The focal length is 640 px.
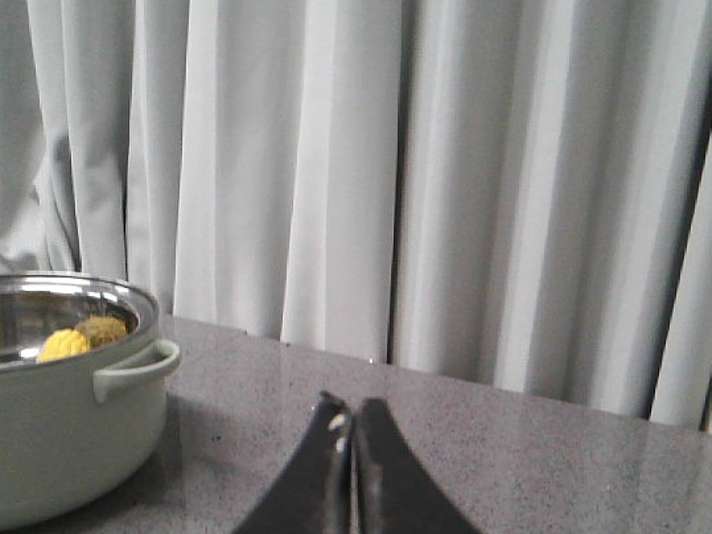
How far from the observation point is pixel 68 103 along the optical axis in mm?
902

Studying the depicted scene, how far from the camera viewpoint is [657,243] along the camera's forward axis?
675 mm

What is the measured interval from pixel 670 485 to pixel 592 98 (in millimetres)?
384

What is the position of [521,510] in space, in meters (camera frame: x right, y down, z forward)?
(0.137, 0.202, 0.539)

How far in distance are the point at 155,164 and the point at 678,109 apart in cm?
64.0

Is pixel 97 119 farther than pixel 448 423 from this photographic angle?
Yes

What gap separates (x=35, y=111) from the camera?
1.01 m

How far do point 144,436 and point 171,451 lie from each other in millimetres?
74

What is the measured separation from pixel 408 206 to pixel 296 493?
70.9cm

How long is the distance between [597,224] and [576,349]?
5.96 inches

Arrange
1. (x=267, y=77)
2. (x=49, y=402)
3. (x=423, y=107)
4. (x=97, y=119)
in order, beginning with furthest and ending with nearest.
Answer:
(x=97, y=119)
(x=267, y=77)
(x=423, y=107)
(x=49, y=402)

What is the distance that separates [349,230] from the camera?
788 millimetres

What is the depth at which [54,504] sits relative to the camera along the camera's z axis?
46.3 centimetres

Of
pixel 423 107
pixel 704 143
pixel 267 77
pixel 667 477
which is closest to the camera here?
pixel 667 477

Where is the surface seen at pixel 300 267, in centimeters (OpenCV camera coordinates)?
(-7.2, 0.1, 83.7)

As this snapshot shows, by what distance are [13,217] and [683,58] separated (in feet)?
3.12

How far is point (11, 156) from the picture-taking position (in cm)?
100.8

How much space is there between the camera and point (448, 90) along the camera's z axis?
0.71 metres

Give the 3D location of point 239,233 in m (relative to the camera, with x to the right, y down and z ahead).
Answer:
(-0.155, -0.045, 0.864)

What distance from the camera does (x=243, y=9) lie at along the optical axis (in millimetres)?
790

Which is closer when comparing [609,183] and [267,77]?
[609,183]

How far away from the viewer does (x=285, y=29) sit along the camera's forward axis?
31.23 inches

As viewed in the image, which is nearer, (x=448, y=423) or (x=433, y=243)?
(x=448, y=423)
